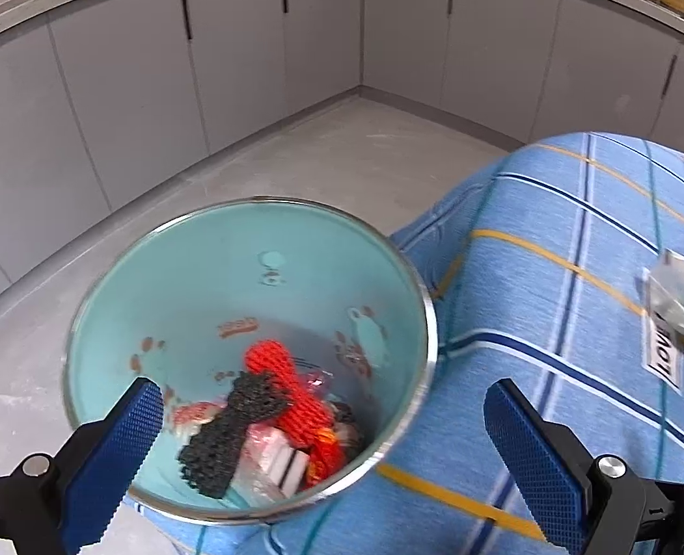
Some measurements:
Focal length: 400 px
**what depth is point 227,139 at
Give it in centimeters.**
131.0 cm

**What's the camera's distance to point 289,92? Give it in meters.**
1.416 m

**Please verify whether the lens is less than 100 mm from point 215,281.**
no

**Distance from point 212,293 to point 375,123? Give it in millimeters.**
1473 mm

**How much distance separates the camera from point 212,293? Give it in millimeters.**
327 mm

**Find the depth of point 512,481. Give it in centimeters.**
14.5 cm

